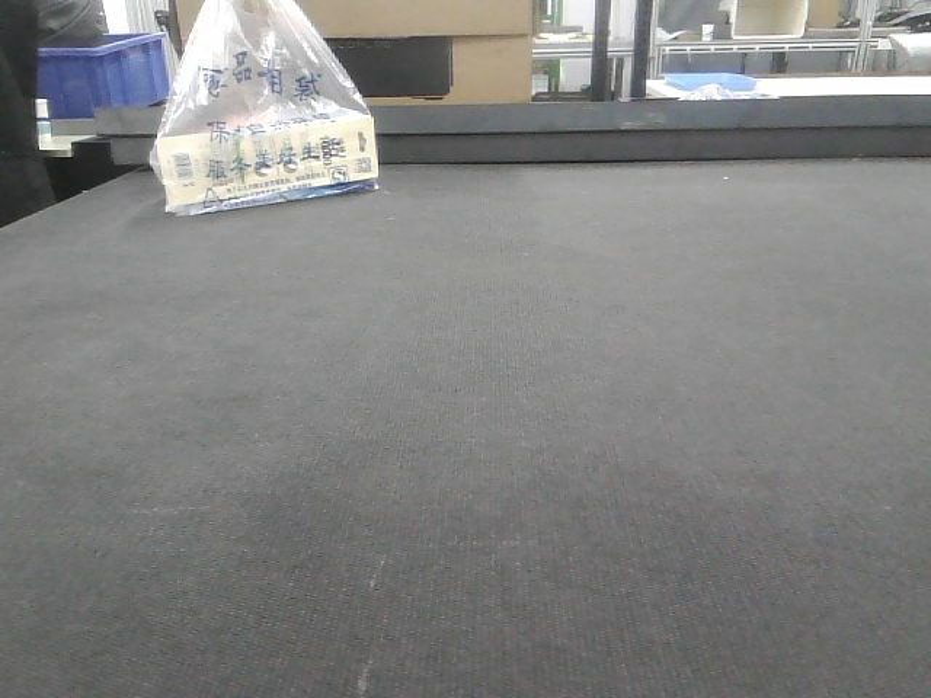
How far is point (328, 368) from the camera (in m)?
0.425
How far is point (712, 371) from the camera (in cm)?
41.9
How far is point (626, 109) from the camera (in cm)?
95.9
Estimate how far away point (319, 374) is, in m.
0.417
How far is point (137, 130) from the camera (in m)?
1.011
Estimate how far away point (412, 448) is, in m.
0.345
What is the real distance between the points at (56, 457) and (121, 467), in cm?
3.7
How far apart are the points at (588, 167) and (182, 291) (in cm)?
59.9
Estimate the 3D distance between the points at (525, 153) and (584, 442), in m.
0.717
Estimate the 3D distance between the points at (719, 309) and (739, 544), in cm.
26.0
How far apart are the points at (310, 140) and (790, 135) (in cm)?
63.0
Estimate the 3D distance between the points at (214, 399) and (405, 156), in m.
0.681
